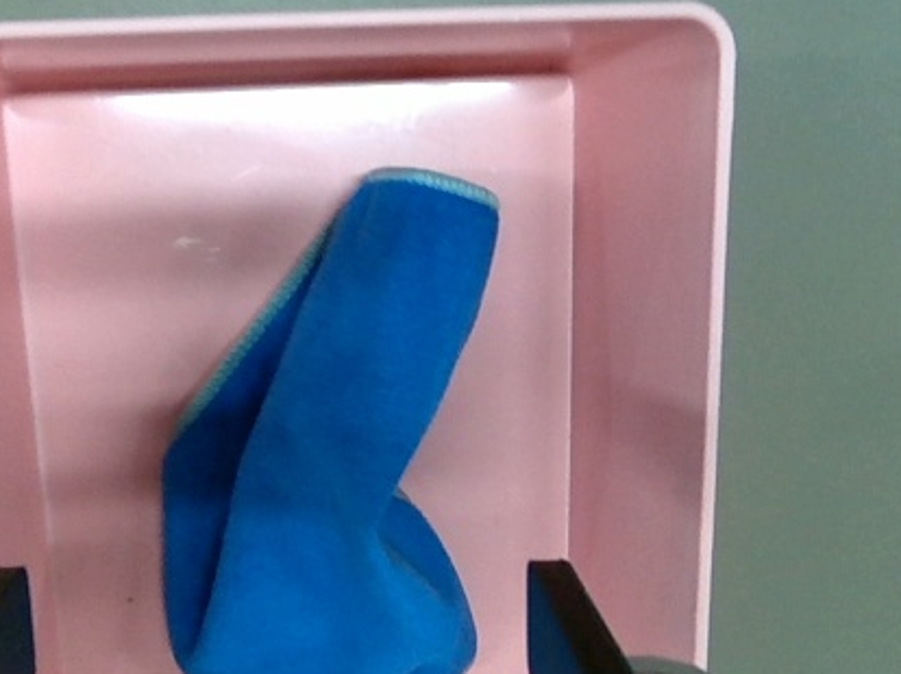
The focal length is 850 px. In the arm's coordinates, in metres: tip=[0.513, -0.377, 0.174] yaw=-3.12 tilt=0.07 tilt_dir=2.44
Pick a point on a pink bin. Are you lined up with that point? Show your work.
Pink bin: at (290, 35)
Going straight down, the gripper lands at: (281, 371)
Error right in the picture ≈ 0.005 m
Error up in the picture ≈ 0.112 m
Picture right, in the arm's axes = (cos(yaw), sin(yaw)) = (cos(-3.12), sin(-3.12)) = (-1.000, -0.022)
Picture up, in the arm's axes = (-sin(yaw), cos(yaw)) = (0.022, -1.000)
Move = error right × picture right + error up × picture up = 0.005 × (-1.000, -0.022) + 0.112 × (0.022, -1.000) = (-0.003, -0.112) m
Goal = tip + move = (0.513, -0.377) + (-0.003, -0.112) = (0.510, -0.489) m
Distance to move = √((-0.003)² + (-0.112)²) = 0.112 m
Lined up (within 0.02 m)? 0.112 ≥ 0.02, so no
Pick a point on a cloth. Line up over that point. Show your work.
Cloth: at (323, 462)
Going straight down, the gripper lands at: (281, 371)
Error right in the picture ≈ 0.013 m
Error up in the picture ≈ -0.028 m
Picture right, in the arm's axes = (cos(yaw), sin(yaw)) = (cos(-3.12), sin(-3.12)) = (-1.000, -0.022)
Picture up, in the arm's axes = (-sin(yaw), cos(yaw)) = (0.022, -1.000)
Move = error right × picture right + error up × picture up = 0.013 × (-1.000, -0.022) + (-0.028) × (0.022, -1.000) = (-0.014, 0.028) m
Goal = tip + move = (0.513, -0.377) + (-0.014, 0.028) = (0.499, -0.349) m
Distance to move = √((-0.014)² + 0.028²) = 0.031 m
Already lined up (within 0.02 m)? 0.031 ≥ 0.02, so no
